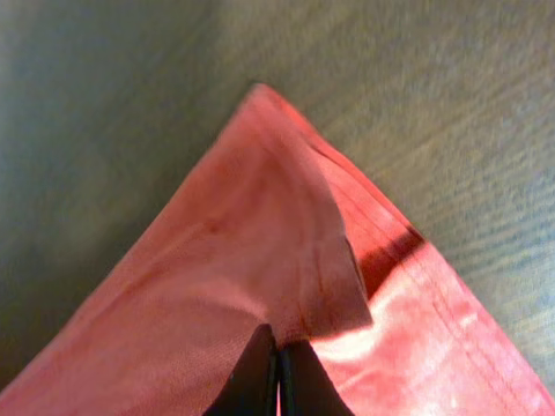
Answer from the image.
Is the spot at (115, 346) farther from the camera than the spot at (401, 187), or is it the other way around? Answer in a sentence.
Of the spot at (115, 346) and the spot at (401, 187), the one farther from the camera is the spot at (115, 346).

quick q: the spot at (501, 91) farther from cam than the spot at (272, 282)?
no

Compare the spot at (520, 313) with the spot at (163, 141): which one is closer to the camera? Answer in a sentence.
For the spot at (520, 313) versus the spot at (163, 141), closer to the camera is the spot at (520, 313).

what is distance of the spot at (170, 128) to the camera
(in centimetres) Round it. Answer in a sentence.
Looking through the camera, the spot at (170, 128) is about 21 cm away.

